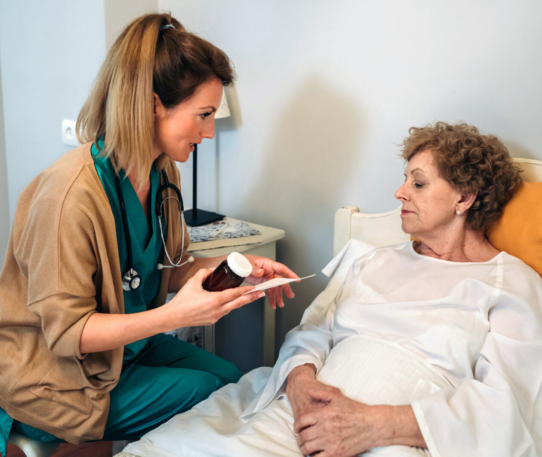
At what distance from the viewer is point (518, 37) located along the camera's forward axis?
137 cm

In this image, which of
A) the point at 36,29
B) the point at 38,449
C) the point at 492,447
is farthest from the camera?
the point at 36,29

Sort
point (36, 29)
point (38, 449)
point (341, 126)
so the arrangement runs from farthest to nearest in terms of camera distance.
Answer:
point (36, 29) → point (341, 126) → point (38, 449)

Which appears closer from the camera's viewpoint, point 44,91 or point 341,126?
point 341,126

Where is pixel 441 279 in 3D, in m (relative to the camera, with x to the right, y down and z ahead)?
(0.44, 0.13, 1.28)

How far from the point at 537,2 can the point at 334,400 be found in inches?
46.2

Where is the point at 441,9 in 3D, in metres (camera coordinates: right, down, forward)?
(0.51, -0.65, 1.47)

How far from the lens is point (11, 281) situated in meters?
1.17

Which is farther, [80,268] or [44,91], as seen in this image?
[44,91]

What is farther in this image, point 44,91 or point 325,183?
point 44,91

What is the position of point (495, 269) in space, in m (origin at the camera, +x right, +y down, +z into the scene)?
(0.56, 0.10, 1.24)

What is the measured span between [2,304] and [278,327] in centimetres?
122

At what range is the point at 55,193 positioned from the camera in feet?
3.52

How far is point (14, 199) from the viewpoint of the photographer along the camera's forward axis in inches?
102

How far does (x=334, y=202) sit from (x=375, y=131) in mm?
316

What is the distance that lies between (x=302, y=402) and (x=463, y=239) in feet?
2.04

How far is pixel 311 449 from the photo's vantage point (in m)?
1.06

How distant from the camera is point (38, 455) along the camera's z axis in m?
1.19

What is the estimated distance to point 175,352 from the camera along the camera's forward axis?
5.09ft

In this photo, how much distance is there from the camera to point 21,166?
251 centimetres

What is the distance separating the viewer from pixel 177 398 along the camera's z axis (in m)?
1.37

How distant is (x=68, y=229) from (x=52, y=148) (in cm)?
149

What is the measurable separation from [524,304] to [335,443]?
0.53 meters
